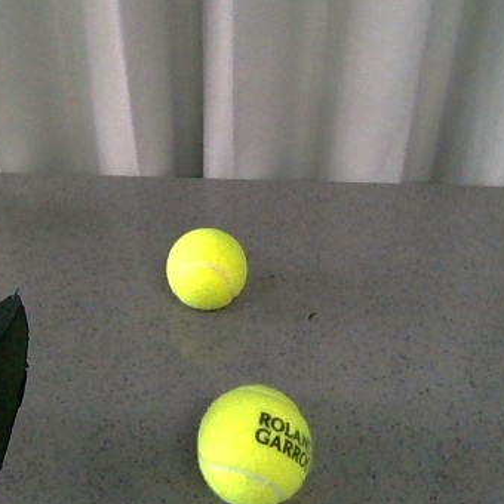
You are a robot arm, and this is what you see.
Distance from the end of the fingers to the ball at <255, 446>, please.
26.2 cm
